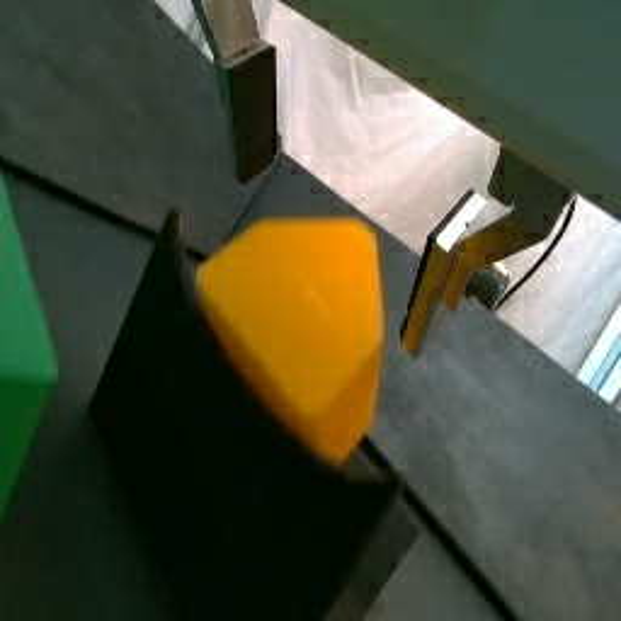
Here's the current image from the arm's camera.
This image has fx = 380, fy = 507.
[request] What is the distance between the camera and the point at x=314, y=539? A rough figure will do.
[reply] It's 4 inches away.
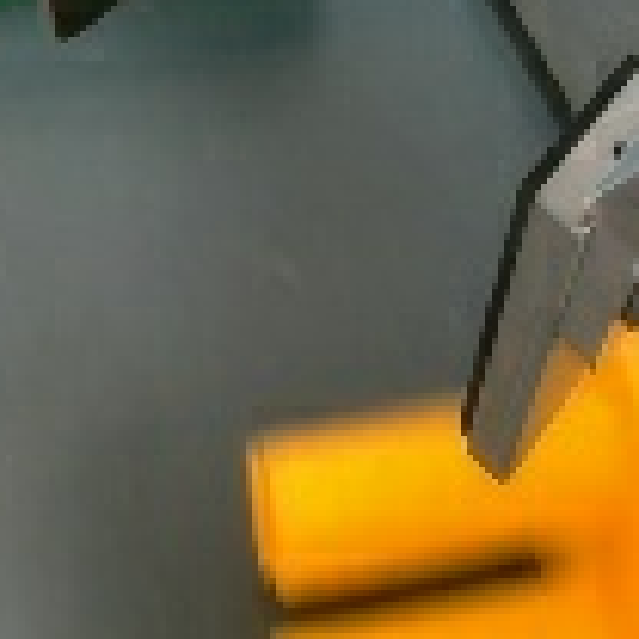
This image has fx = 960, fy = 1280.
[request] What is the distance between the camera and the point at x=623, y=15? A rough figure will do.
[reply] It's 10 inches away.
